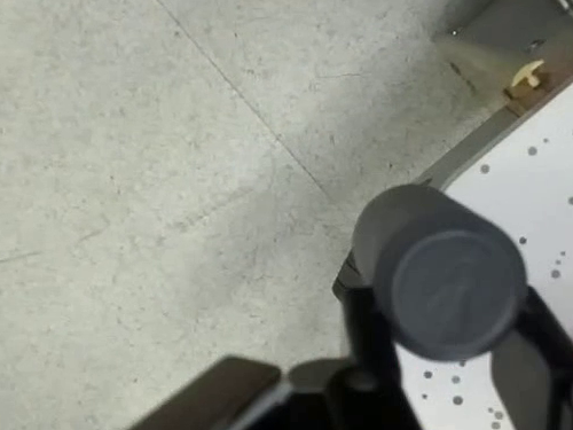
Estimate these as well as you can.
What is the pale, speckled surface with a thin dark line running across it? The floor
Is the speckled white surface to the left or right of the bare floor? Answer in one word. Right
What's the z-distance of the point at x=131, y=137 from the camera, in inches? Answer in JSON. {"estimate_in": 33.2}
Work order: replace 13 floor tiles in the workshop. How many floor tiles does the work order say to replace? The work order says to replace 13 floor tiles.
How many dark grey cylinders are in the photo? There is one dark grey cylinder.
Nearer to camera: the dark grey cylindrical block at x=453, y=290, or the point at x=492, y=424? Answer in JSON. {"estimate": "dark grey cylindrical block at x=453, y=290"}
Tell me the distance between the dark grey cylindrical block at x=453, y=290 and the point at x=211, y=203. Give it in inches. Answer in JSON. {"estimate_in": 28.1}
